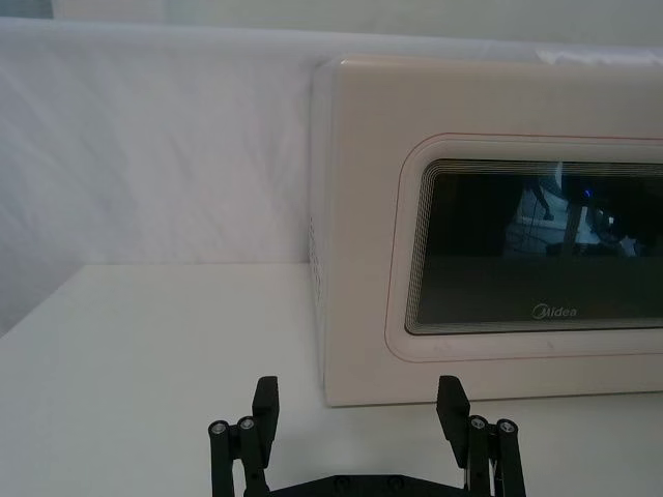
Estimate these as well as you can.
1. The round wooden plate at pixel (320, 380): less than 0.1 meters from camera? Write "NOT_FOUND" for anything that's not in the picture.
NOT_FOUND
